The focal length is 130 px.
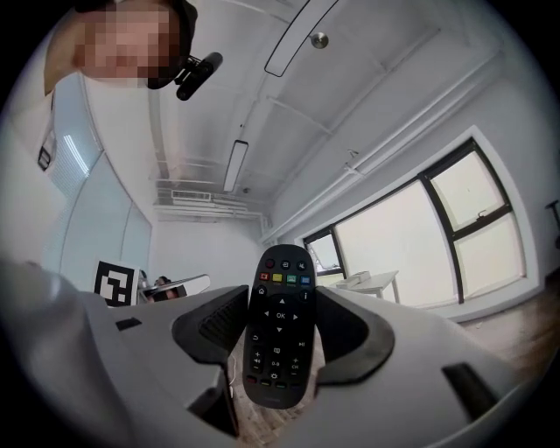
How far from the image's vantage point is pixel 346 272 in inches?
83.44

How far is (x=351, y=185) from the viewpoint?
178.6cm

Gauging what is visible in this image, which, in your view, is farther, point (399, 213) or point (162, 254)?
point (162, 254)

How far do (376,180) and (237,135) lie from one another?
2.357 meters

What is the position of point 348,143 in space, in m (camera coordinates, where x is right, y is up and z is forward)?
(1.012, 1.212, 1.711)

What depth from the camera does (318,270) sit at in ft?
9.650

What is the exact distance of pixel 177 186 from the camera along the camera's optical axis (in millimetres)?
2683

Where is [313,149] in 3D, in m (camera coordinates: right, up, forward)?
(0.616, 1.441, 2.363)

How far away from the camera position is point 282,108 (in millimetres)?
1683

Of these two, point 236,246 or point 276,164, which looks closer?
point 276,164

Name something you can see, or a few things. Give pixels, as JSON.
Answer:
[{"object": "black remote control", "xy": [281, 327]}]

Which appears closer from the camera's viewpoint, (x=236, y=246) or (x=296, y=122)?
(x=296, y=122)

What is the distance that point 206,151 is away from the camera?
2199 millimetres

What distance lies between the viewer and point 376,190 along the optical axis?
58.55 inches

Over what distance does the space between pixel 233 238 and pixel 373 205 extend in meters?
3.272

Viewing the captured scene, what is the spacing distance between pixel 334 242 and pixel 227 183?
231.5cm

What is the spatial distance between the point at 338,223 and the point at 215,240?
2.949 m

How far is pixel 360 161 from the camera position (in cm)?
123.0
